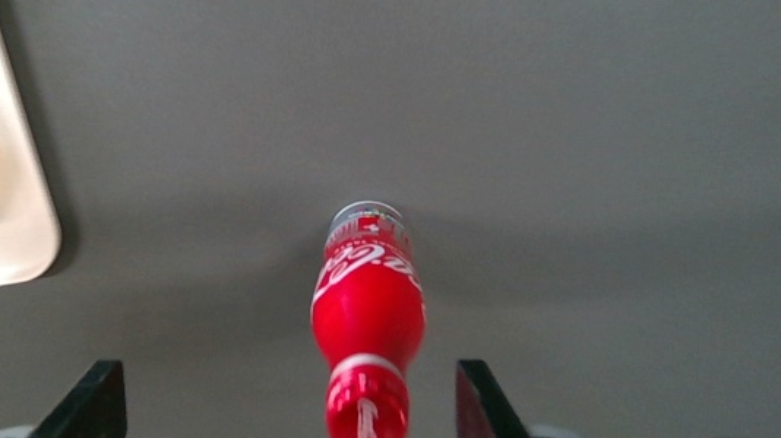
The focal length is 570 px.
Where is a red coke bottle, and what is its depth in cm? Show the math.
Position in the image: (366, 314)
Endpoints: (313, 331), (423, 331)
Span in pixels = 423 - 313 = 110 px
True span ≈ 4.3 cm
Distance from the camera = focal length * true span / span in pixels = 570 * 4.3 / 110 = 22.3 cm
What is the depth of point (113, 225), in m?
0.364
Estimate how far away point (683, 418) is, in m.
0.364
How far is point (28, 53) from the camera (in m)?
0.344
